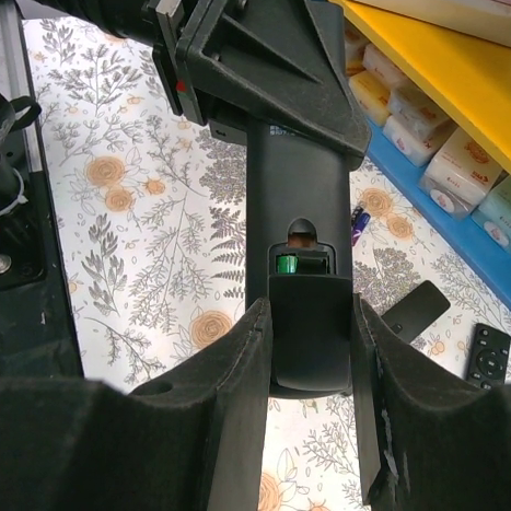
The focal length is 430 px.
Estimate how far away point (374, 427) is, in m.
0.075
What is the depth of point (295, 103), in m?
0.183
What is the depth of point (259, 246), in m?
0.176
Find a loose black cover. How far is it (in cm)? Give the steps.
Pixel: (413, 311)
Endpoints: (404, 297), (429, 325)
Size in pixels = √((429 - 404)² + (325 - 297)²) = 38 px
Real size ≈ 3.8 cm
Depth = focal length · real size / size in pixels = 430 · 3.8 / 38 = 43.0 cm
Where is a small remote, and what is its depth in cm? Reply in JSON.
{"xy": [488, 355], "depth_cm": 42.8}
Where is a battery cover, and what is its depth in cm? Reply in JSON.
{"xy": [311, 336], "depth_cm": 15.0}
